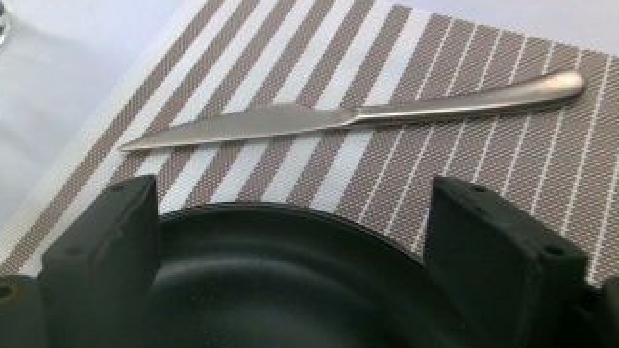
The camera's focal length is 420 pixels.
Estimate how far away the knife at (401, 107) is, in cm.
20.7
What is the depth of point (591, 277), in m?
0.162
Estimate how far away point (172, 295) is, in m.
0.176
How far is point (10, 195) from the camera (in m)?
0.228
